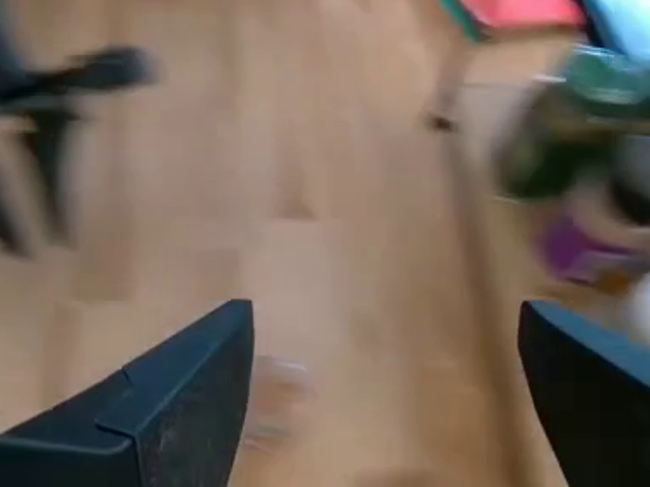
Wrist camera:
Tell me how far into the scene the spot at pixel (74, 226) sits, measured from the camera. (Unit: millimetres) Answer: 379
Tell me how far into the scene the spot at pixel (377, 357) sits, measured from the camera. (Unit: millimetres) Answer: 368
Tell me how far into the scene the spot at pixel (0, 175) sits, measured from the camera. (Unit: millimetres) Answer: 389
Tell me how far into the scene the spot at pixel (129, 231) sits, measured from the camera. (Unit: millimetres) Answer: 383
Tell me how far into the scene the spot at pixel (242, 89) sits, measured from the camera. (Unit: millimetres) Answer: 458
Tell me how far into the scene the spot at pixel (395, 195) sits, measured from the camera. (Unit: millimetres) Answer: 432
